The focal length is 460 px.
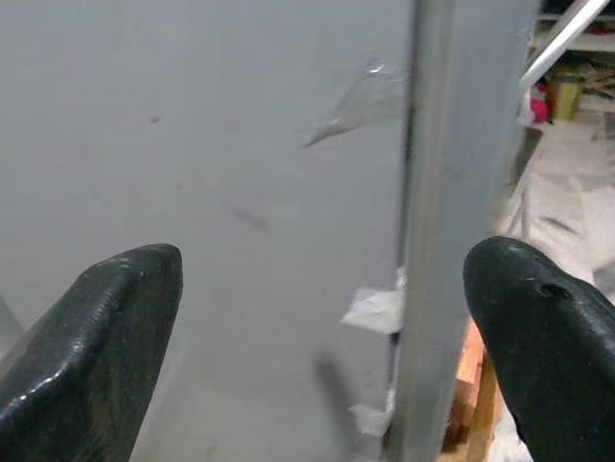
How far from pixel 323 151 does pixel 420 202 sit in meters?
0.057

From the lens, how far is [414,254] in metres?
0.262

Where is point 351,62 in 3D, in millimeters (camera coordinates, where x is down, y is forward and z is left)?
(-74, 203, -19)

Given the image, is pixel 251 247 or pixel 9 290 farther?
pixel 9 290

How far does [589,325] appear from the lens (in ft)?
0.221

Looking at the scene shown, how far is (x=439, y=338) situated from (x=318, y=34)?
0.202 metres

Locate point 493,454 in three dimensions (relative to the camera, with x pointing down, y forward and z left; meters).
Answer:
(0.444, 0.904, -0.368)

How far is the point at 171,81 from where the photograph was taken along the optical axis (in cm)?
24.0

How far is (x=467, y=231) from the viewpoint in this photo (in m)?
0.245

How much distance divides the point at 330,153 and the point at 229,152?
59mm

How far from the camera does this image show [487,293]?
0.094 metres

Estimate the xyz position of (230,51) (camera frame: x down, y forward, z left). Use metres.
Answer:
(-0.085, 0.218, 0.037)

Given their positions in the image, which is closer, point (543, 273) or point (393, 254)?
point (543, 273)

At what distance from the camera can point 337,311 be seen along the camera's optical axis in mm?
305

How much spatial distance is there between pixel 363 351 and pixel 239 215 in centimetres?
13.1

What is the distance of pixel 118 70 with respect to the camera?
0.247 meters

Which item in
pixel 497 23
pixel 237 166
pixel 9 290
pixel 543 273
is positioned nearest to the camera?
pixel 543 273

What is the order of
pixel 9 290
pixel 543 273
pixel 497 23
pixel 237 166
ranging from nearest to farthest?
pixel 543 273
pixel 497 23
pixel 237 166
pixel 9 290

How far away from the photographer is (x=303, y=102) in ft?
0.727

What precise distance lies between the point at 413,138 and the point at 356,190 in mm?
41

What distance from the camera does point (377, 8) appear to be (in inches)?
7.39

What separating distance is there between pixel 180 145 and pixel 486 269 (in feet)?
0.690

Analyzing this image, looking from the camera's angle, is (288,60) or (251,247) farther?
(251,247)
